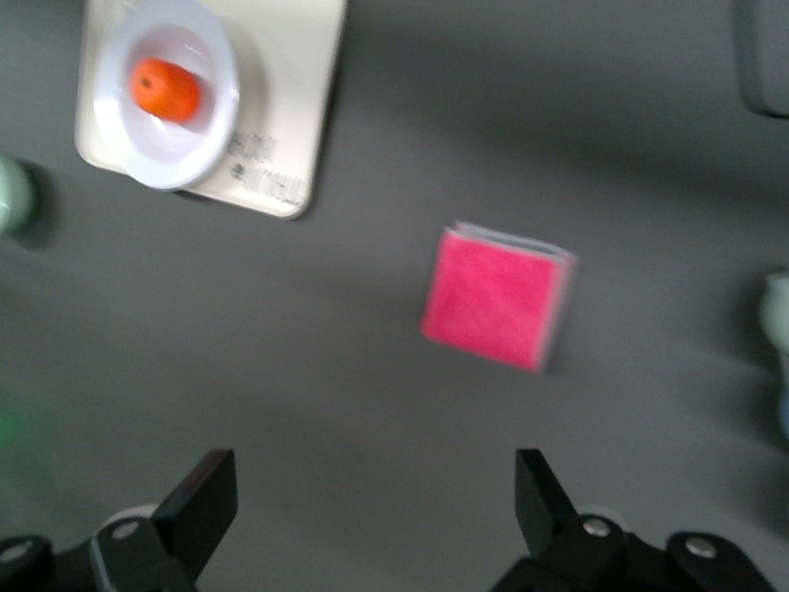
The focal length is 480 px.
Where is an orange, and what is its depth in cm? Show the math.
Location: (165, 89)
Edge pixels: (152, 115), (177, 65)
Span in pixels = sqrt((177 - 152)^2 + (115 - 65)^2) = 56 px
Actual span ≈ 6.5 cm
Depth = focal length * actual span / span in pixels = 480 * 6.5 / 56 = 55.7 cm
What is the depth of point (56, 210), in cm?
70.9
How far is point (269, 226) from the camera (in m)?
0.57
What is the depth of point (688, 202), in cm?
40.9
